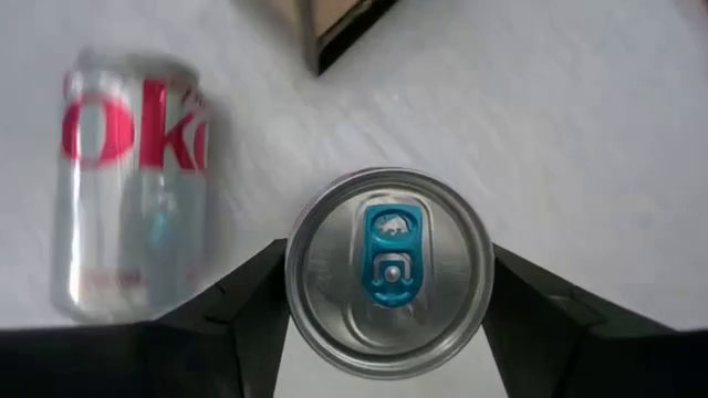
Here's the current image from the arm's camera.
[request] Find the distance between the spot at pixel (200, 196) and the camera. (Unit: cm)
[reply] ~18 cm
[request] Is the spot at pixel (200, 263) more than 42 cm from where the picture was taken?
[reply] nope
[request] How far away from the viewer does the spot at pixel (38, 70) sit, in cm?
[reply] ~21 cm
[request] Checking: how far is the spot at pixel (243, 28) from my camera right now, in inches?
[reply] ~9 in
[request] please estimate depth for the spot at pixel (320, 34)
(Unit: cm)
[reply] ~17 cm
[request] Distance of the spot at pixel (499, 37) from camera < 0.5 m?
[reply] yep
